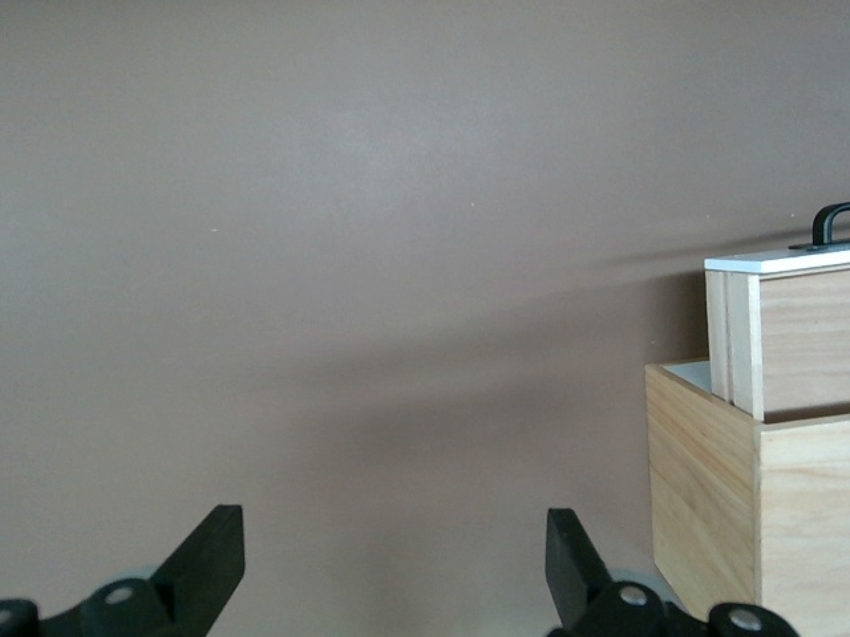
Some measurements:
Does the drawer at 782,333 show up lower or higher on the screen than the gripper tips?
higher
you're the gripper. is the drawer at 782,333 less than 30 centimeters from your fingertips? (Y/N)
N
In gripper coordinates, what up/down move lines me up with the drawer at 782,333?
up: 2.8 centimeters
